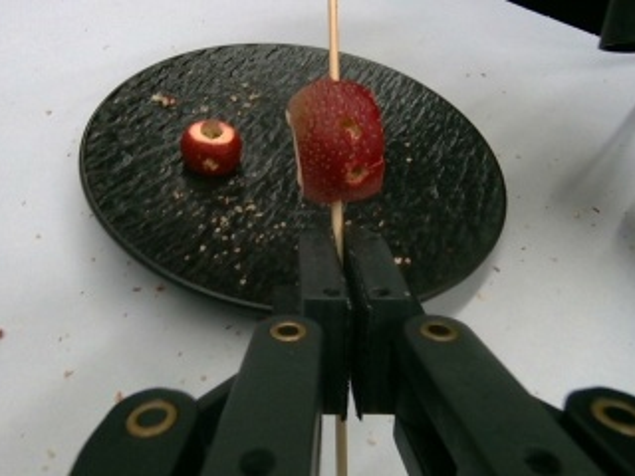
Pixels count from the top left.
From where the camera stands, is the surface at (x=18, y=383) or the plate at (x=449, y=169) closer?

The surface at (x=18, y=383).

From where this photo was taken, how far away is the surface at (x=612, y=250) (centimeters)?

23.4 cm.

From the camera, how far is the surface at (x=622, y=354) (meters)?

0.190 m.

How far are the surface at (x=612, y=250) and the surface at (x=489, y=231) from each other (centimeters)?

8.6 cm.

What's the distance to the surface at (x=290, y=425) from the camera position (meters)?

0.052 m.

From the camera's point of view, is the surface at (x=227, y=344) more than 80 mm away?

Yes.

